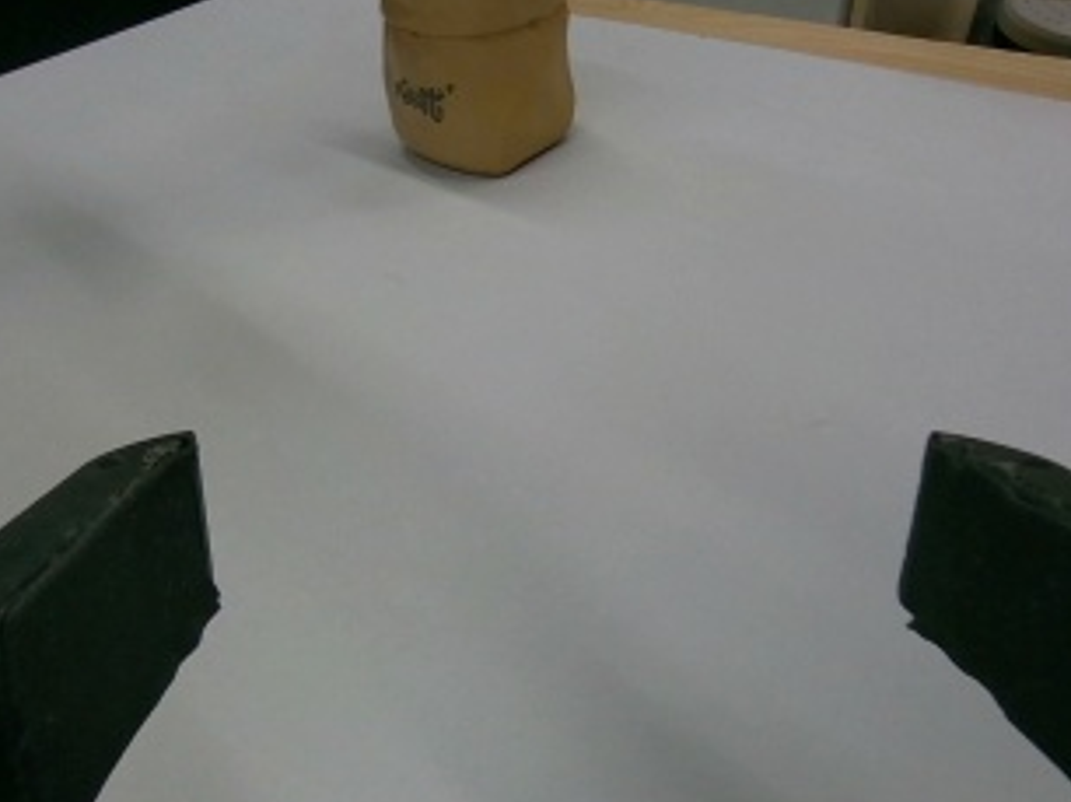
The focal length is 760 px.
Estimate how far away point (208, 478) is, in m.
0.22
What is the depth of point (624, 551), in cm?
18.0
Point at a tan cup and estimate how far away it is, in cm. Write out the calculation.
Location: (477, 82)
Edge pixels: (386, 85), (572, 85)
Apparent span = 572 − 386 = 186 px
Actual span ≈ 7.8 cm
Depth = focal length × actual span / apparent span = 760 × 7.8 / 186 = 31.9 cm
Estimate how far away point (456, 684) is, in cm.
16.2
